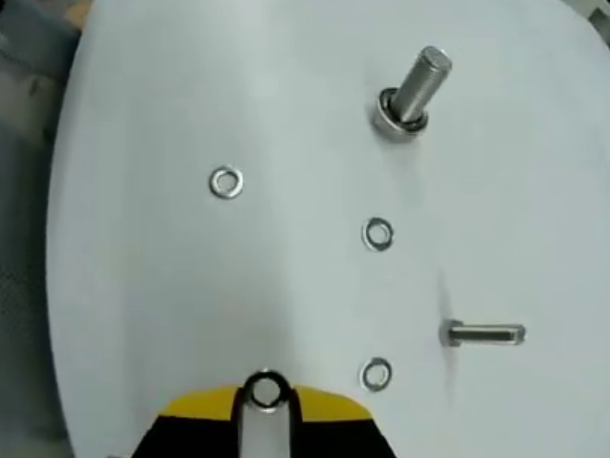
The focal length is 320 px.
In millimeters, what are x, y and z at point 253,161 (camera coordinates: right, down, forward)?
(-28, -38, 178)

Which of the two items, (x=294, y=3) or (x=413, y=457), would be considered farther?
(x=294, y=3)

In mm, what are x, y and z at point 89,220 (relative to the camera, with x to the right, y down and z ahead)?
(-123, -7, 155)

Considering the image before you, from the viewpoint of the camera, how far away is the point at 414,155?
197 millimetres

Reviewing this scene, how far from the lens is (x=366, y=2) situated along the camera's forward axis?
0.804 feet

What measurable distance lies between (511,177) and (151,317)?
26.2cm

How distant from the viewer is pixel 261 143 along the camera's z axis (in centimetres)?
18.2

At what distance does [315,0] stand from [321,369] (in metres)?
0.287

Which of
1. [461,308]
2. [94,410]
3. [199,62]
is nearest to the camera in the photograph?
[94,410]

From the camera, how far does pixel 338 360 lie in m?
0.155

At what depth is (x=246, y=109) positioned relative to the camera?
18.8 centimetres

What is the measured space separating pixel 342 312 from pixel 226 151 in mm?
111

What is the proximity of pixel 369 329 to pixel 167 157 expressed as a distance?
0.489 feet

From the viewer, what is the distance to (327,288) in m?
0.164

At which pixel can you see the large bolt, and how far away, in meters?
[411,92], 0.162 meters

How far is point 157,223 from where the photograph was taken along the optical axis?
6.32 inches

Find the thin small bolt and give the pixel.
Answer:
[484,330]

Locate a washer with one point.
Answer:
[268, 392]

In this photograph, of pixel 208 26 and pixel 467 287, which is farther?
pixel 208 26

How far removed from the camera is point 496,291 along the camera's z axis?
0.180 meters
